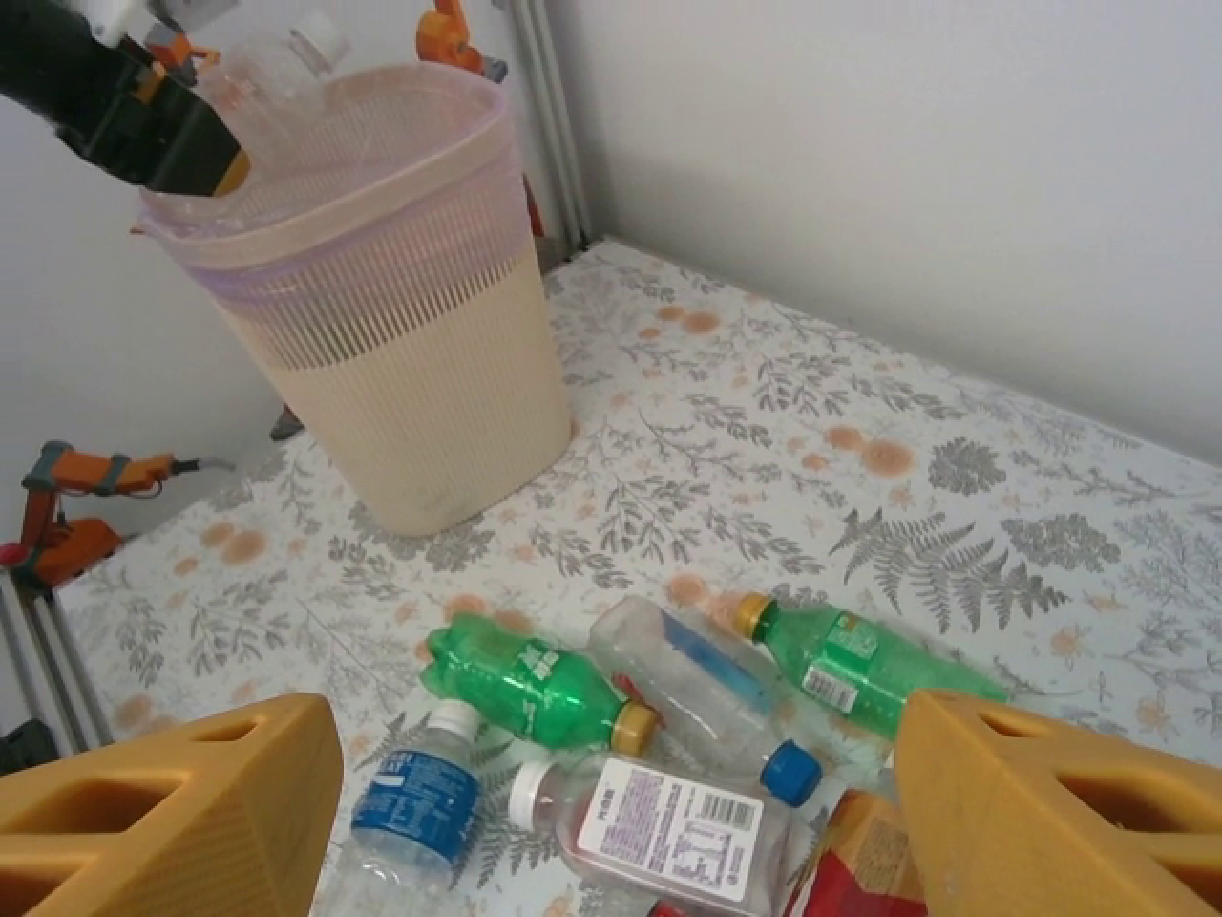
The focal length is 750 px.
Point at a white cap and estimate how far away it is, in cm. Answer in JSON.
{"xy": [531, 772], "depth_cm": 44.1}
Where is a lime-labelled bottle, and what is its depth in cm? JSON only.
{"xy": [531, 688], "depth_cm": 46.1}
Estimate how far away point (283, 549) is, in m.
0.670
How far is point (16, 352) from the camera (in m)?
0.650
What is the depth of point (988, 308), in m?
0.675
